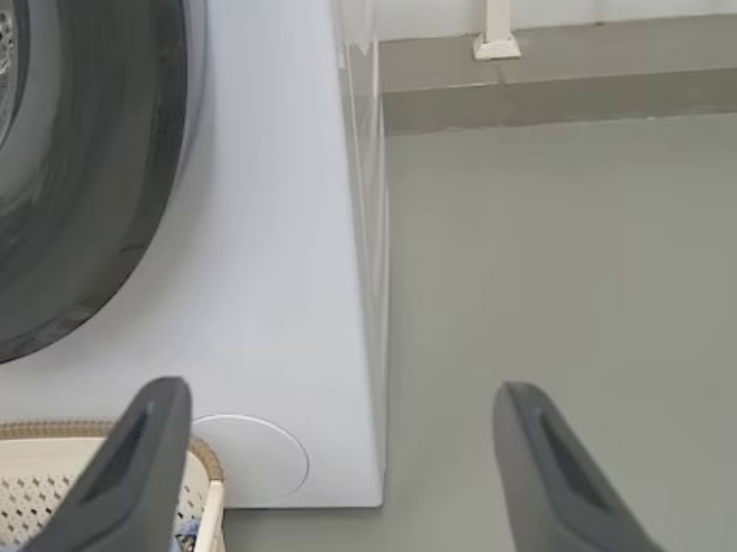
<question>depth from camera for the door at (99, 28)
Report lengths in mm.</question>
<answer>Depth: 354 mm.</answer>
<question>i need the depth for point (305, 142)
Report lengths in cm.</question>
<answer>Maybe 42.4 cm.</answer>
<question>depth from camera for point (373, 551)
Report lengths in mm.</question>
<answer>Its depth is about 589 mm.</answer>
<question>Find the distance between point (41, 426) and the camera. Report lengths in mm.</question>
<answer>The depth is 548 mm.</answer>
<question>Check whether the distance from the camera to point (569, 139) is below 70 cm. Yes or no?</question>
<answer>no</answer>
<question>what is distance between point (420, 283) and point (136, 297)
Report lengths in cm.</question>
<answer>43.2 cm</answer>
